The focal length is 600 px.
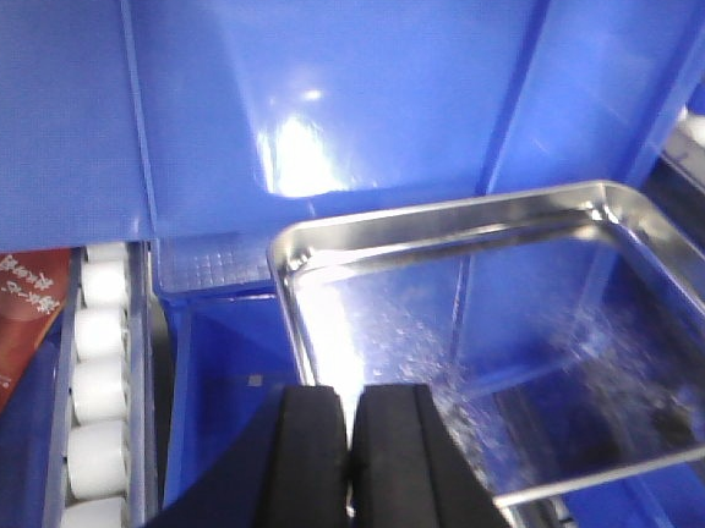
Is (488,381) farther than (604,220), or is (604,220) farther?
(604,220)

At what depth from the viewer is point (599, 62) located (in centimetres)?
33.7

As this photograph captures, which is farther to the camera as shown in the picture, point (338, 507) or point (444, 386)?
point (444, 386)

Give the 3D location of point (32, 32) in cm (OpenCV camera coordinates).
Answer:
(-12.7, -9.2, 23.7)

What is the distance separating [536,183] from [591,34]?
100 millimetres

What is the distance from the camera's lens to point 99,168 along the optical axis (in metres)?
0.288

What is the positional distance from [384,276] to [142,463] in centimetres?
16.3

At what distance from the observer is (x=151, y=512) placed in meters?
0.269

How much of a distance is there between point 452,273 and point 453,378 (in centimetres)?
7.5

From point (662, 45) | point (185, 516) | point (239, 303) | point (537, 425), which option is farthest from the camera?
point (239, 303)

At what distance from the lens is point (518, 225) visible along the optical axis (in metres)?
0.390

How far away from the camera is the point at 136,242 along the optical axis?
13.98 inches

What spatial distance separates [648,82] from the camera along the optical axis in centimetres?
35.9

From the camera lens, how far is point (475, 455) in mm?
280

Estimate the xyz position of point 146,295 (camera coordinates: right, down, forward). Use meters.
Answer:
(-0.127, 0.019, 0.371)

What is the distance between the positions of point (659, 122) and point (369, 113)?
0.192 m

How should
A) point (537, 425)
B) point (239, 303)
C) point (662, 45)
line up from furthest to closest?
point (239, 303) > point (662, 45) > point (537, 425)

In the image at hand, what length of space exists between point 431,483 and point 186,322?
30.46 inches

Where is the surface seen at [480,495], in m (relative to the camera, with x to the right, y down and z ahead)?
(0.016, 0.029, 0.076)

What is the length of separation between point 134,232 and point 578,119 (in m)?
0.265

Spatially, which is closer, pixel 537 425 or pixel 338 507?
pixel 338 507

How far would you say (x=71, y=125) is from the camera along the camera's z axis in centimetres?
26.9

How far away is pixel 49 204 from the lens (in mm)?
294
